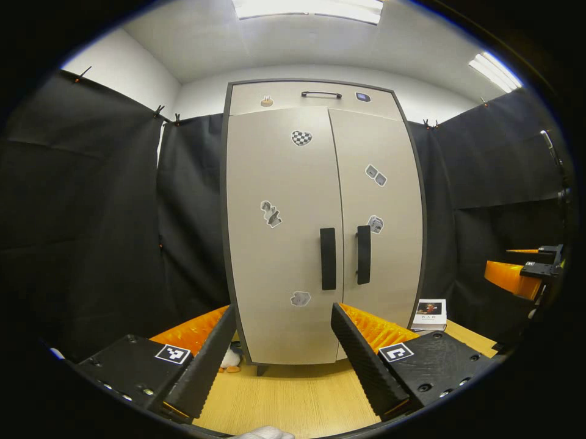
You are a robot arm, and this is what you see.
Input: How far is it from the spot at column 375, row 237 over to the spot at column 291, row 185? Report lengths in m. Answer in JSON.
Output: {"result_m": 0.241}
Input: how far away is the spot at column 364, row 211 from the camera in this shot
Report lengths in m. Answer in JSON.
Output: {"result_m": 0.432}
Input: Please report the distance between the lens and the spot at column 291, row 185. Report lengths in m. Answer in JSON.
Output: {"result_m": 0.424}
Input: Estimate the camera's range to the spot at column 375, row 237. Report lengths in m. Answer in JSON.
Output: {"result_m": 0.436}
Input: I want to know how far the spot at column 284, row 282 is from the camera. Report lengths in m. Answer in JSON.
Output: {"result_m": 0.421}
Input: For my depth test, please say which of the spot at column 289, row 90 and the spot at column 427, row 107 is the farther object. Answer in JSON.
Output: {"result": "spot at column 427, row 107"}
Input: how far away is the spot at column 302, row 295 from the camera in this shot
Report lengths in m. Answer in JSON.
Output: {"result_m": 0.424}
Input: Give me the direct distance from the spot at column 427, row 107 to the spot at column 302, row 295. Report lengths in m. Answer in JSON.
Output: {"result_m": 2.227}
